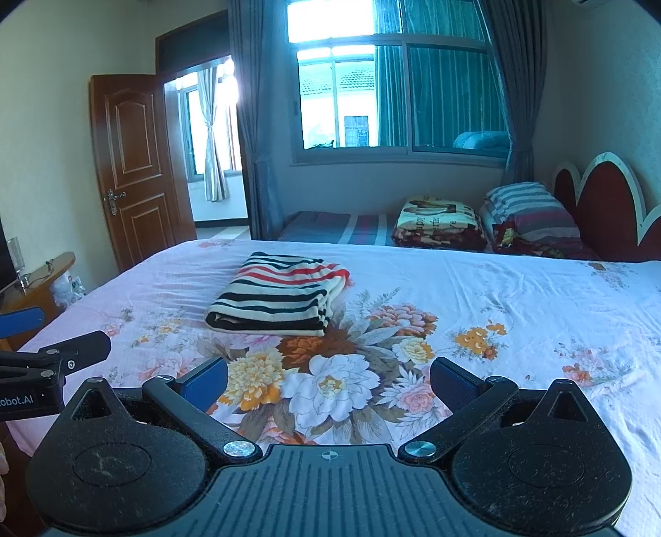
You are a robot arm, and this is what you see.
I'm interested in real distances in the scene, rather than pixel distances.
The spot at (239, 79) and the spot at (326, 72) sit about 2.2 ft from each other.
Of the spot at (277, 202) and the spot at (127, 317), the camera is closer to the spot at (127, 317).
Measured in 3D, the distance from the spot at (418, 130) to the spot at (127, 317) is 7.1 ft.
The additional distance from the camera to the spot at (284, 220), beyond the spot at (509, 326), is 5.9 ft.
Along the camera's viewing axis, the spot at (239, 79) is 5.7 ft out.
Straight-line distance, the spot at (277, 202) to the spot at (284, 220): 0.5 ft.
The estimated depth of the spot at (418, 130) from the camera is 6.5 ft.
